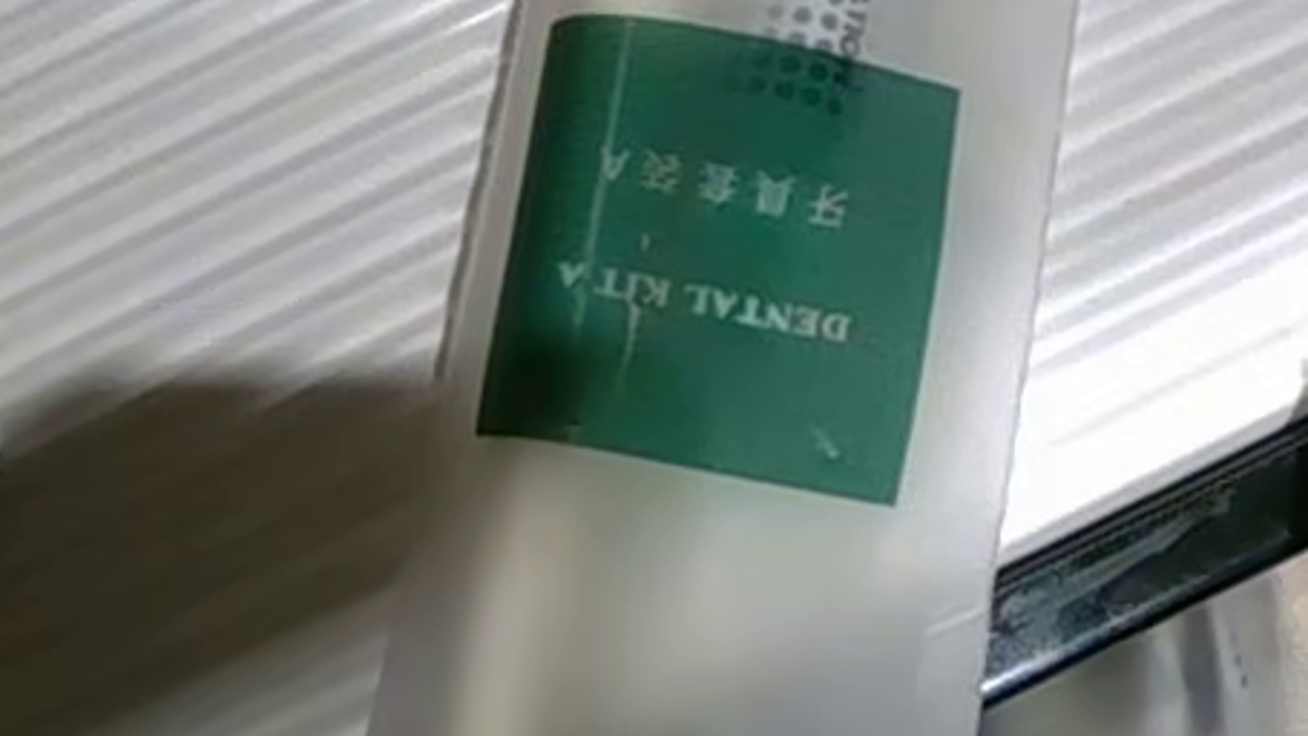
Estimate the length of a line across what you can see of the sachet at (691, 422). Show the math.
Actual size ≈ 3.7 cm
Opposite edges: (441, 383), (1004, 471)
Apparent size = √((1004 − 441)² + (471 − 383)²) = 570 px
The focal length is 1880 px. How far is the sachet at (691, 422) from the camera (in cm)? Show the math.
Depth = focal length × actual size / apparent size = 1880 × 3.7 / 570 = 12.2 cm
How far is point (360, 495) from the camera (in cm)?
13.0
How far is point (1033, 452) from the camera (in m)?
0.129
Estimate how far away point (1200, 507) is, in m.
0.129
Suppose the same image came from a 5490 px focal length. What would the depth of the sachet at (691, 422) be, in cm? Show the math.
Depth = focal length × actual size / apparent size = 5490 × 3.7 / 570 = 35.6 cm
